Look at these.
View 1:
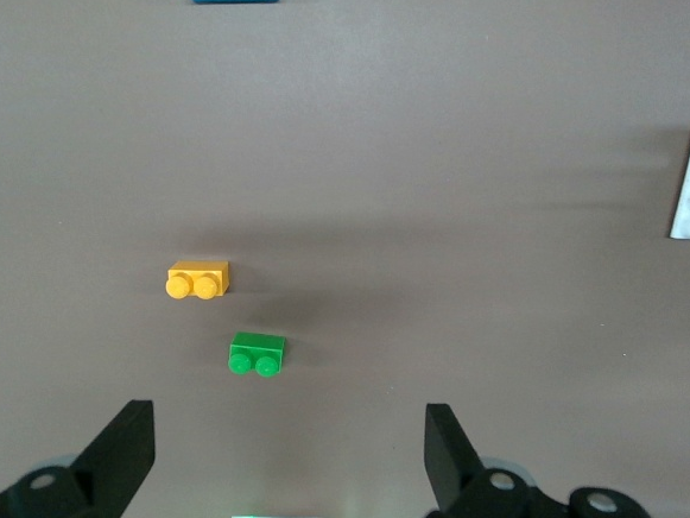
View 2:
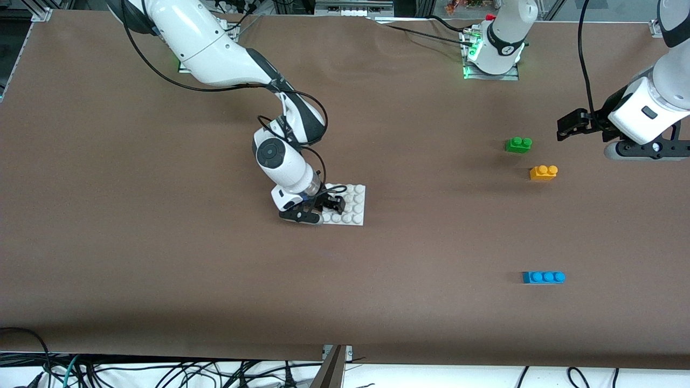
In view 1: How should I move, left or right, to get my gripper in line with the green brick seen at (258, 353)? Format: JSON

{"result": "left"}

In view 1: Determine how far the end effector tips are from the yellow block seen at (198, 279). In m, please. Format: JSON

{"result_m": 0.389}

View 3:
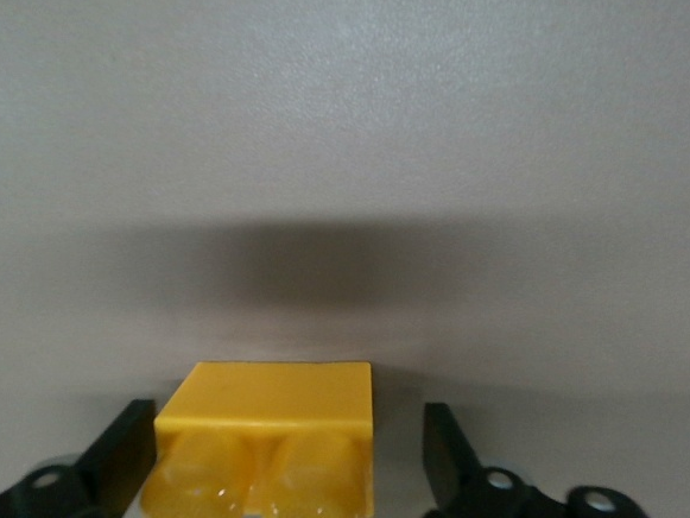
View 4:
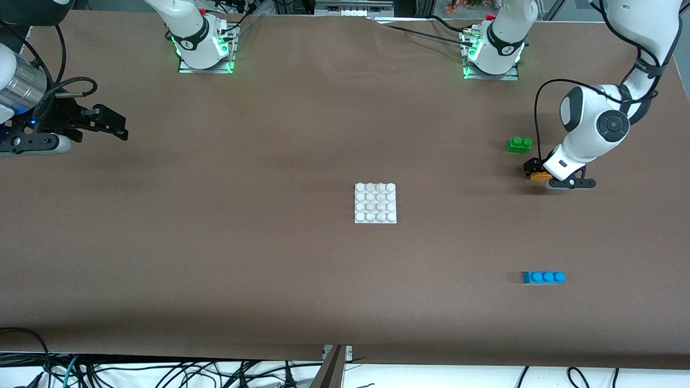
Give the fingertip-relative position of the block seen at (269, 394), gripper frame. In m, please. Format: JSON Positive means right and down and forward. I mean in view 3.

{"right_m": -0.005, "down_m": -0.015, "forward_m": -0.020}

